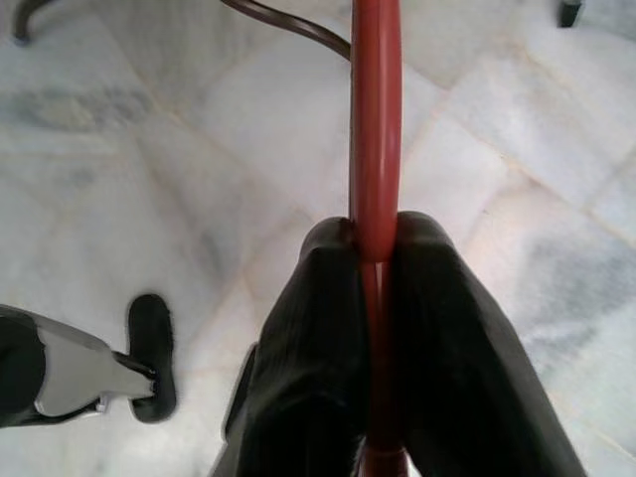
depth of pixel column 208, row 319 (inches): 24.9
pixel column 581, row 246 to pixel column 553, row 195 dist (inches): 3.4
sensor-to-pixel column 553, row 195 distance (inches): 23.9
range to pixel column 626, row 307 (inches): 23.0
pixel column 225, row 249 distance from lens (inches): 25.2
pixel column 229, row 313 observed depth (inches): 24.8
